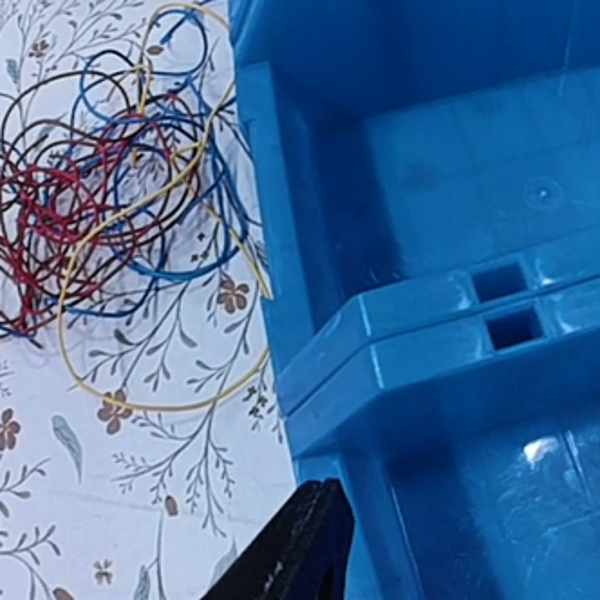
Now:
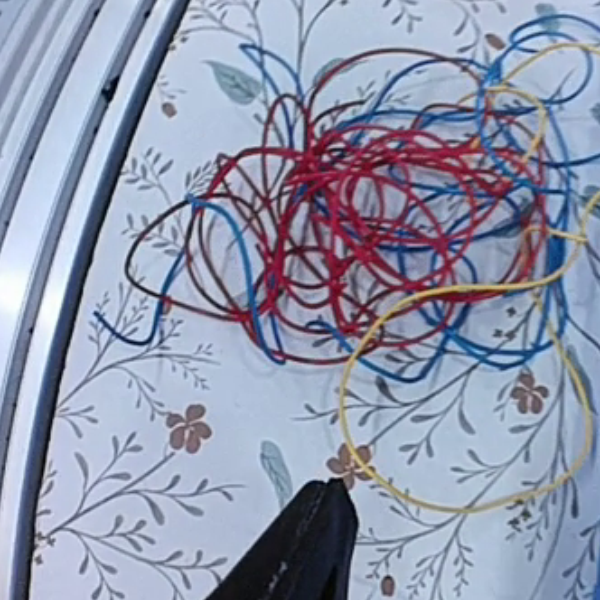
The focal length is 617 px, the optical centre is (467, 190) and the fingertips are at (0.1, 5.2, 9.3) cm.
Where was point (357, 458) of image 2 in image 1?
[116, 402]
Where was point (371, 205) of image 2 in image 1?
[77, 207]
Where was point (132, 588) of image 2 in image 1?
[5, 581]
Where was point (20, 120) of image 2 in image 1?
out of view
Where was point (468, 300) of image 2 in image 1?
[158, 240]
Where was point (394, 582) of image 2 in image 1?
[175, 501]
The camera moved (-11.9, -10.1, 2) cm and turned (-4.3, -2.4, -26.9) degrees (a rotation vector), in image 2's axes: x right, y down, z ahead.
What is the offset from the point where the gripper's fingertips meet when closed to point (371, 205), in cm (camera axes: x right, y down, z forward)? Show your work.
Same point in image 1: (77, 207)
Lens distortion: too large to triangulate
Depth by eye ≈ 24.9 cm
Right of the camera = (x - centre x) × depth / focal length = (371 - 467) × 24.9 / 617 = -3.9 cm
Down from the camera = (y - centre y) × depth / focal length = (205 - 190) × 24.9 / 617 = 0.6 cm
From the fingertips = (right, down, depth) - fingertips = (-3.9, 0.6, 24.9) - (0.1, 5.2, 9.3) = (-4.0, -4.6, 15.6) cm
Between the fingers? no
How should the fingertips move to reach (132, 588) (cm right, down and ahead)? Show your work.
Same point in image 1: (5, 581)
Lens distortion: too large to triangulate
Depth by eye ≈ 17.4 cm
Right of the camera ≈ -12.6 cm
Down from the camera ≈ 14.9 cm
From the fingertips = (right, down, depth) - fingertips = (-12.6, 14.9, 17.4) - (0.1, 5.2, 9.3) = (-12.7, 9.7, 8.1) cm
Between the fingers? no
